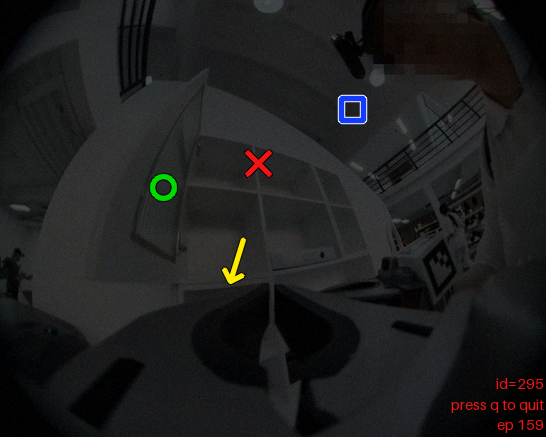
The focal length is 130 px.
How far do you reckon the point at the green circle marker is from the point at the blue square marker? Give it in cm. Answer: 601.0cm
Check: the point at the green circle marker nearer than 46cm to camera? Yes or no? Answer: Yes
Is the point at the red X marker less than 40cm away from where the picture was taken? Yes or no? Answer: No
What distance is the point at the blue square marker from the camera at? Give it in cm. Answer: 361.2cm
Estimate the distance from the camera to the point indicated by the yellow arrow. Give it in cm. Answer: 34.8cm
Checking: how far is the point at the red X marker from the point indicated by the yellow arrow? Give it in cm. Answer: 66.9cm
